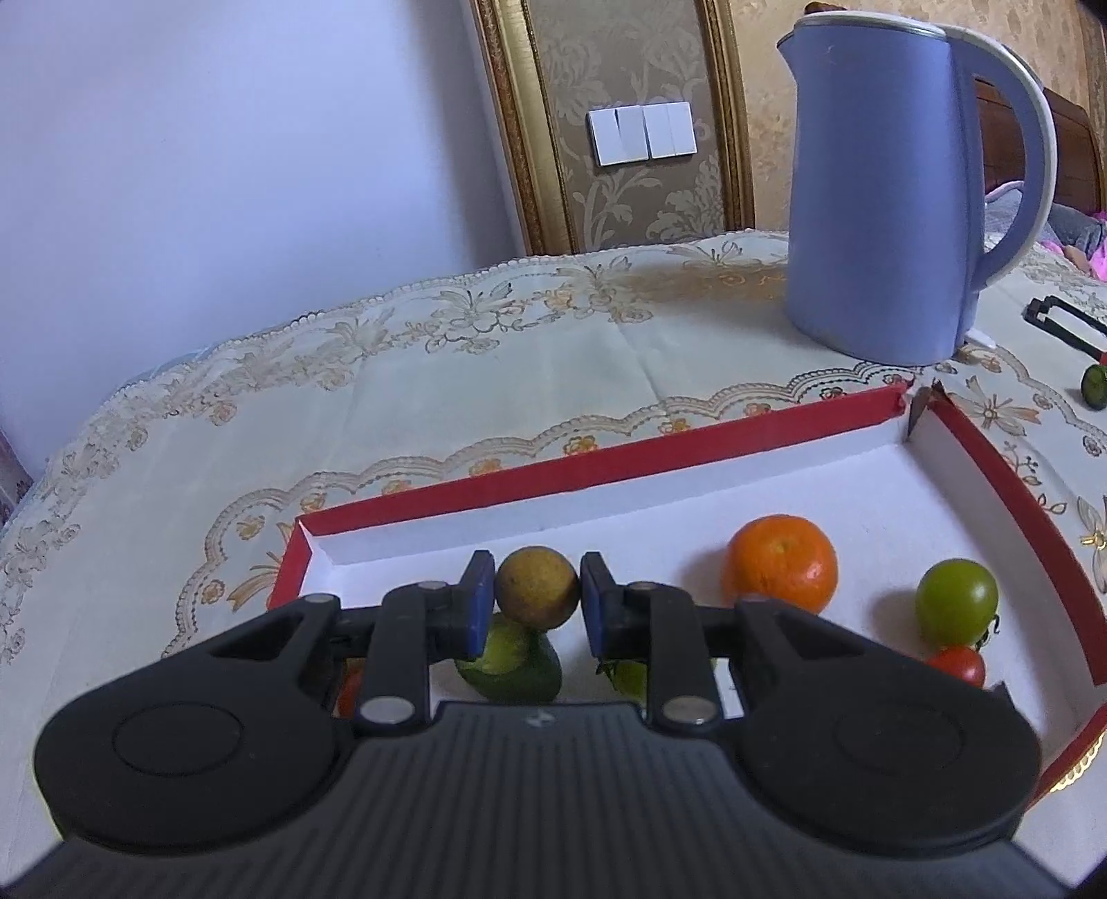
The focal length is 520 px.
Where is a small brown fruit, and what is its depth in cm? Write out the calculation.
Position in the image: (536, 586)
Edge pixels: (537, 545), (537, 629)
Span in the image = 629 - 545 = 84 px
Physical span ≈ 2.4 cm
Depth = focal length * physical span / span in the image = 520 * 2.4 / 84 = 14.9 cm
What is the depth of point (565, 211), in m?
0.724
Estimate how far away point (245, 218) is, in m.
0.675
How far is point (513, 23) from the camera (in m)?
0.534
